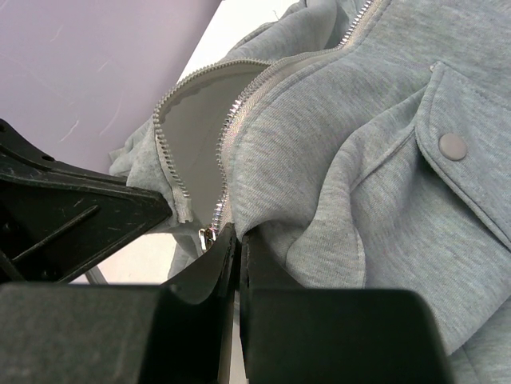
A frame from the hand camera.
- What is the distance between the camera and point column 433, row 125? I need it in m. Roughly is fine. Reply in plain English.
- Around 0.16 metres.
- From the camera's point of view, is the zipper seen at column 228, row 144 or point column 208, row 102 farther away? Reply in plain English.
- Point column 208, row 102 is farther.
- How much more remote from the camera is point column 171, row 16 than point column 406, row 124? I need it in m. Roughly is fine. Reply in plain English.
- Close to 0.56 metres.
